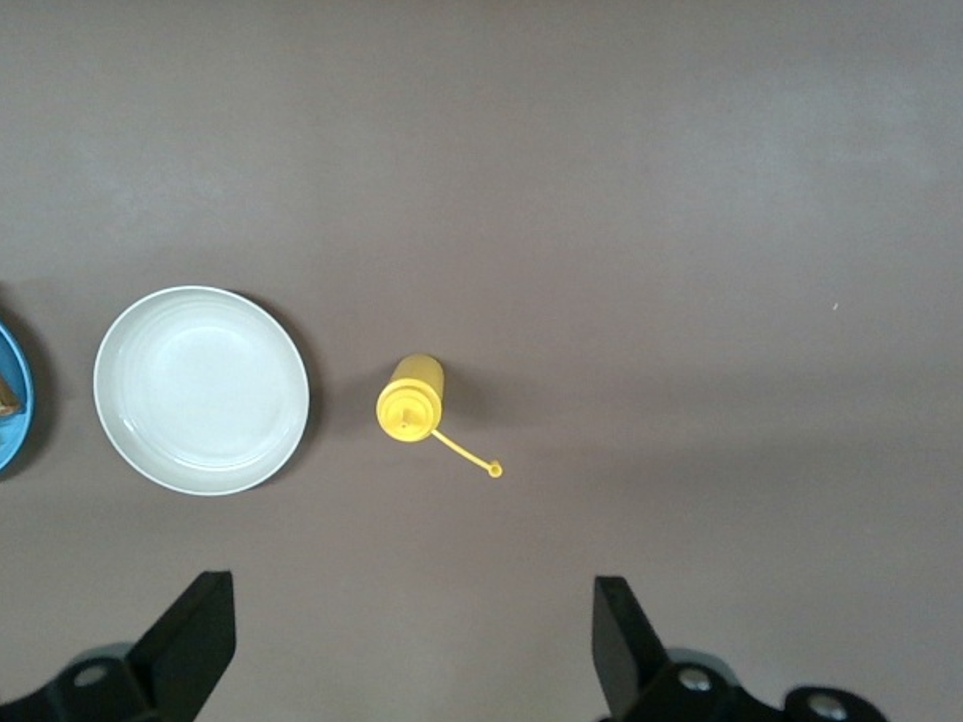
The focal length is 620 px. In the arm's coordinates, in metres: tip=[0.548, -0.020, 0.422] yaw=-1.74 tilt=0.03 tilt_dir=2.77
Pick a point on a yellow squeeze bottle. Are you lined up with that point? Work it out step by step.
Yellow squeeze bottle: pixel (411, 395)
Spot straight below the gripper: (446, 363)
Gap right in the picture ~ -0.022 m
Gap up in the picture ~ -0.002 m
Picture right, in the arm's axes = (cos(yaw), sin(yaw)) = (cos(-1.74), sin(-1.74)) = (-0.168, -0.986)
Picture up, in the arm's axes = (-sin(yaw), cos(yaw)) = (0.986, -0.168)
Move = gap right * picture right + gap up * picture up = -0.022 * (-0.168, -0.986) + (-0.002) * (0.986, -0.168) = (0.002, 0.022) m
Goal = tip + move = (0.548, -0.020) + (0.002, 0.022) = (0.550, 0.002) m
Length of the move = sqrt(0.002**2 + 0.022**2) = 0.022 m
Lined up (within 0.02 m)? 0.022 >= 0.02, so no
